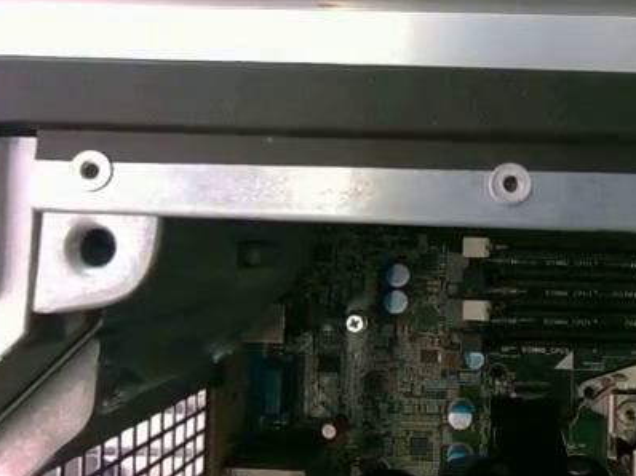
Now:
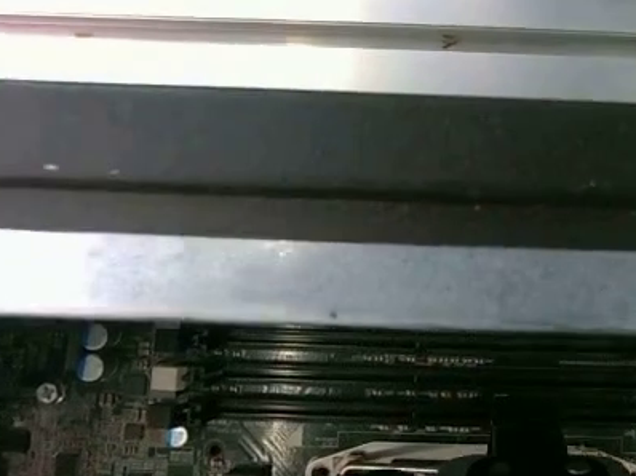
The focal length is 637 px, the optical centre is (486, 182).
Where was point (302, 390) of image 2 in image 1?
[572, 321]
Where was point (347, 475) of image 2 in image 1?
[613, 393]
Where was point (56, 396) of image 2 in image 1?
[362, 326]
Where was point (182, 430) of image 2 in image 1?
[477, 354]
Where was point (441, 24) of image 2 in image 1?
out of view
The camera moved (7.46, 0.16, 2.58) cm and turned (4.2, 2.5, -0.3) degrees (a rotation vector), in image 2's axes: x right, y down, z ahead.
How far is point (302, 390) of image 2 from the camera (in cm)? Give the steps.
Match in image 1: (572, 321)
Lens distortion: small
Without the rotation = (572, 321) rotated by (-4.2, -2.5, 0.3) degrees = (544, 370)
Shift in x = 544 - 302 = 242 px
Pixels from centre = 544 - 486 = 58 px
Depth = (focal length * move right - pixels from centre * move ahead) / shift = (637 * 7.46 - 58 * 2.58) / 242 = (4752.02 - 149.64) / 242 = 4602.38 / 242 = 19.0 cm
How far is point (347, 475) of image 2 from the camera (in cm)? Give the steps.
Match in image 1: (613, 393)
Lens distortion: small
Without the rotation = (613, 393) rotated by (-4.2, -2.5, 0.3) degrees = (586, 445)
Shift in x = 586 - 347 = 239 px
Pixels from centre = 586 - 486 = 100 px
Depth = (focal length * move right - pixels from centre * move ahead) / shift = (637 * 7.46 - 100 * 2.58) / 239 = (4752.02 - 258) / 239 = 4494.02 / 239 = 18.8 cm
